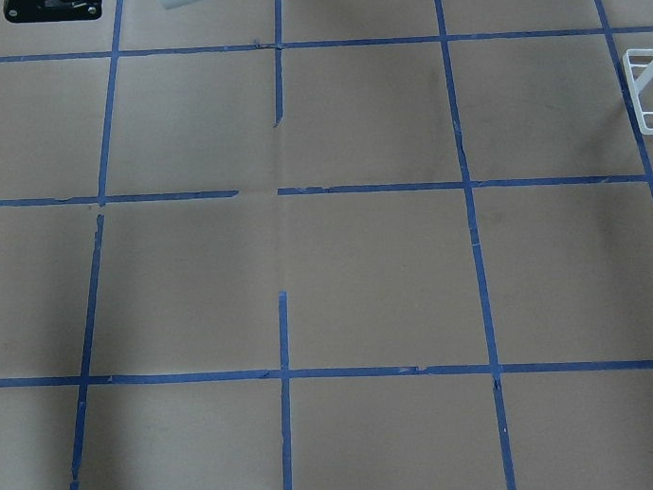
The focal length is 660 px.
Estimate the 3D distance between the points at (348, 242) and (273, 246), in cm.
9.6
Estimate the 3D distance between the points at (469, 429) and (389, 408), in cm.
9.1
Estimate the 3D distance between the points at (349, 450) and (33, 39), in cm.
74.3
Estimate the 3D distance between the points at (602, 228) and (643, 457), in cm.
27.0
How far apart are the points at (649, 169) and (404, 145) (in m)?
0.318
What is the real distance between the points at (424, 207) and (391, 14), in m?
0.315
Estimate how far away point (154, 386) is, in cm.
78.8
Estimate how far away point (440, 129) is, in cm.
90.7
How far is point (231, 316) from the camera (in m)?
0.816
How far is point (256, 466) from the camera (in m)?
0.742
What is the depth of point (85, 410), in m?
0.778
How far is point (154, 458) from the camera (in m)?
0.752
